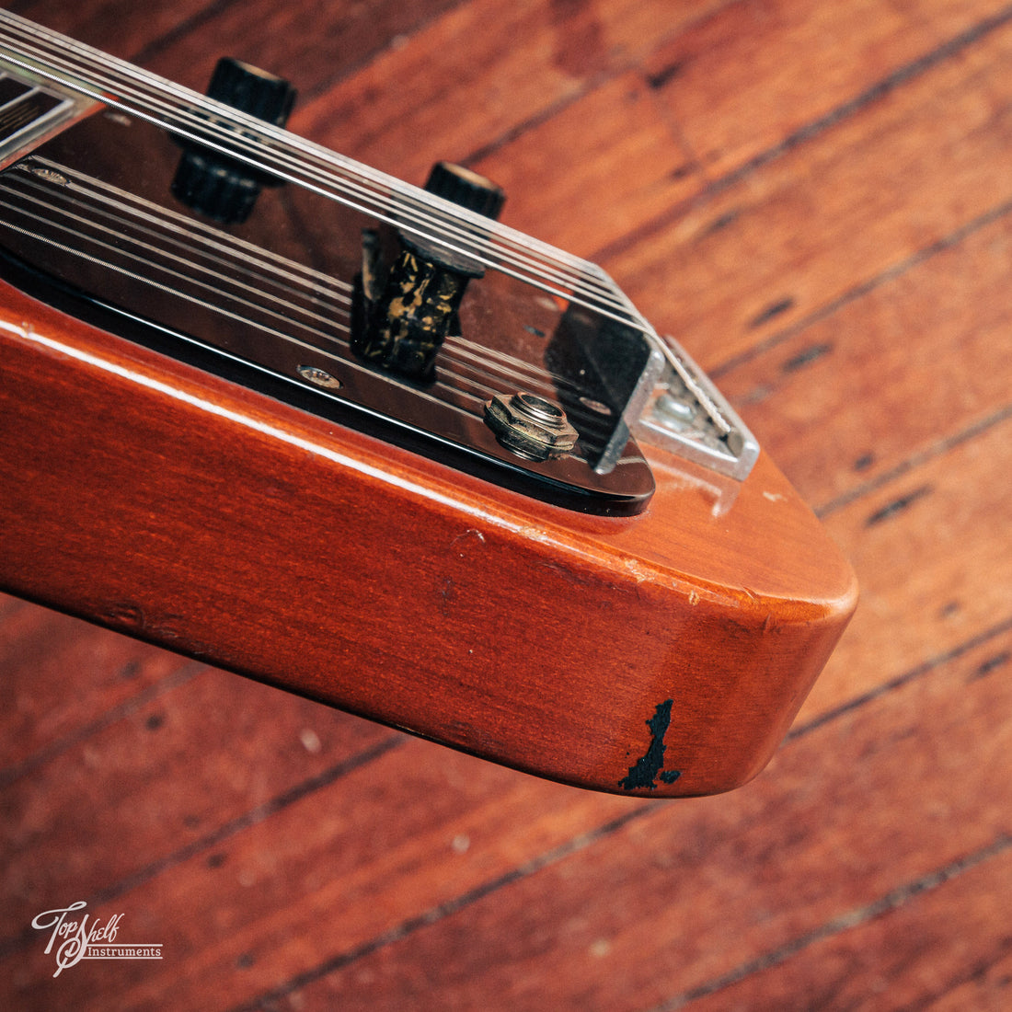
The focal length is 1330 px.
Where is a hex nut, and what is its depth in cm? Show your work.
Location: (530, 426)
Endpoints: (485, 406), (575, 444)
Span in pixels = sqrt((575 - 485)**2 + (444 - 406)**2) = 98 px
Physical span ~ 1.4 cm
Depth = focal length * physical span / span in pixels = 1330 * 1.4 / 98 = 19.0 cm
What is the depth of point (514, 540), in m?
0.180
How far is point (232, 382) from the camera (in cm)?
17.7
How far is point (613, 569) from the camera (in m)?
0.182
